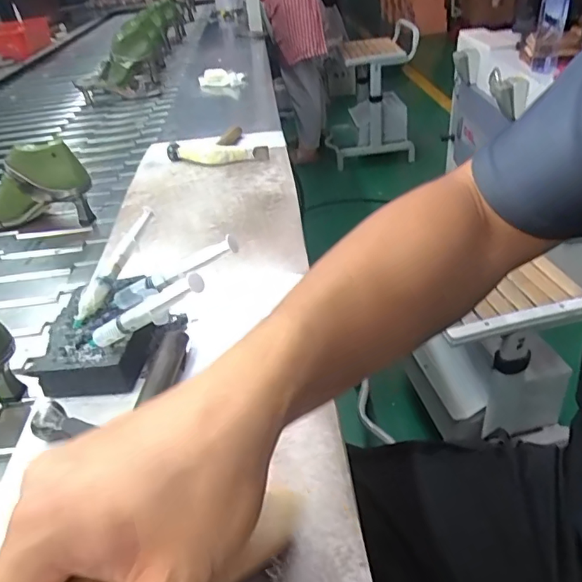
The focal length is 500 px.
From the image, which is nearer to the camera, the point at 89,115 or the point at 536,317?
the point at 536,317

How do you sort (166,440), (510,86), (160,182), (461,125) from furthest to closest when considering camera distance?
(461,125)
(510,86)
(160,182)
(166,440)

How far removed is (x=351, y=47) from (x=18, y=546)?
8.173 feet

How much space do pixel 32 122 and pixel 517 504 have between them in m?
1.58

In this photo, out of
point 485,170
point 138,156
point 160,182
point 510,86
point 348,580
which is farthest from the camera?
point 510,86

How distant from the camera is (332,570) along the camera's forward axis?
29.6 cm

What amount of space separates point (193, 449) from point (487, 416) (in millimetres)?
935

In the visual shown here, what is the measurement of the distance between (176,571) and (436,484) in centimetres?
37.9

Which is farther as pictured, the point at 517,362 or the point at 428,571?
the point at 517,362

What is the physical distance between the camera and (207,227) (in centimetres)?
64.4

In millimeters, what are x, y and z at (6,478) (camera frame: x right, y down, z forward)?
(-239, 157, 421)

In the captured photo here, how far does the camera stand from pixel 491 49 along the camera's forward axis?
1.62 m

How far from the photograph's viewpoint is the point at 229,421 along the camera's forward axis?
0.20 metres

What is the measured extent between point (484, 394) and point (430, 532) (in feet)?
1.94

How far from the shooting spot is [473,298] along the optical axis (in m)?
0.34

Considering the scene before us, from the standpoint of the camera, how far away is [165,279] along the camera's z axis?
439 millimetres

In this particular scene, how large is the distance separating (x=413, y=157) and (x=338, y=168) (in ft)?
1.30

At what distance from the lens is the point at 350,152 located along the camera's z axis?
2.61 meters

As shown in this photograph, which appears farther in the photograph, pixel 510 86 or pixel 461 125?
pixel 461 125

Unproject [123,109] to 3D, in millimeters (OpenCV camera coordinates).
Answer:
(-487, -528, 1461)

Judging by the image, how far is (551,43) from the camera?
4.373 ft

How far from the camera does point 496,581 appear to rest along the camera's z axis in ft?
1.50

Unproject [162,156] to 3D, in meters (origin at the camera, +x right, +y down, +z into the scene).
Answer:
(-0.225, -0.235, 0.881)
